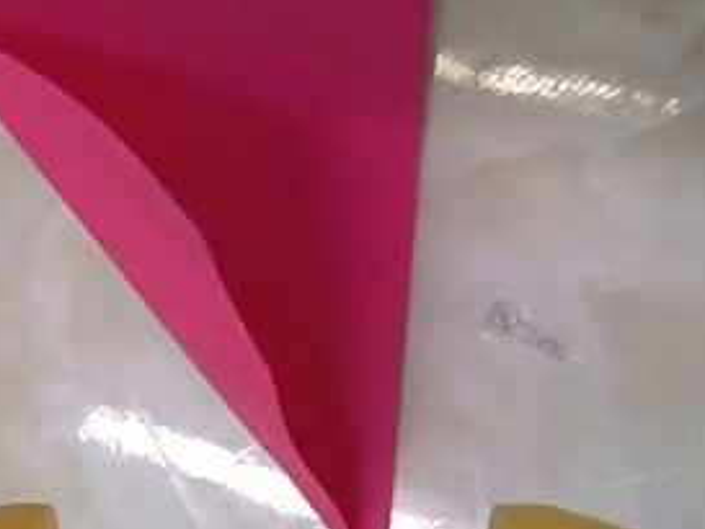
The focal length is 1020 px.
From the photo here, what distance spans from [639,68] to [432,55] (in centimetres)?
3.3

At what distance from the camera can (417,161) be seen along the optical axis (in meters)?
0.172

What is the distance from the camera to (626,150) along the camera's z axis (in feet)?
0.529

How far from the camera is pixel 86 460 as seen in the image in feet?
0.673

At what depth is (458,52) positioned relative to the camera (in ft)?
0.546

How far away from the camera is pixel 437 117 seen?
0.170 metres

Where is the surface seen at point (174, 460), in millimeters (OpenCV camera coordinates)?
(-35, 38, 198)

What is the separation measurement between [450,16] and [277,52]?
0.103 ft

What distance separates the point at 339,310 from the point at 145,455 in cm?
5.2

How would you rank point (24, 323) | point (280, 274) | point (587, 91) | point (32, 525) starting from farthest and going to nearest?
1. point (24, 323)
2. point (280, 274)
3. point (587, 91)
4. point (32, 525)

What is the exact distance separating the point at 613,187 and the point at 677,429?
0.039 m

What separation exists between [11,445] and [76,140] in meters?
0.067

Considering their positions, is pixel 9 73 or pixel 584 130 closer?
pixel 584 130

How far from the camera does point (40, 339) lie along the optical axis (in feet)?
0.669

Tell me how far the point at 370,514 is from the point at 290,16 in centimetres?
8.9

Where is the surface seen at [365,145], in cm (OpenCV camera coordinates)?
(0.2, -2.1, 17.4)

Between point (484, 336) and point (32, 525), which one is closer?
point (32, 525)

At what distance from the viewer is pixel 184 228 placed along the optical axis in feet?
0.616

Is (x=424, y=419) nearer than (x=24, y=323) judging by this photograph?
Yes

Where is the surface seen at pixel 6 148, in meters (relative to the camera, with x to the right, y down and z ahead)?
(-0.070, -0.023, 0.199)

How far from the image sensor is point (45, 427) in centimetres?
20.7

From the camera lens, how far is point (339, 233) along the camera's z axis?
17.9 cm

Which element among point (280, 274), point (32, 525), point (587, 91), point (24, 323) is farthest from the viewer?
point (24, 323)
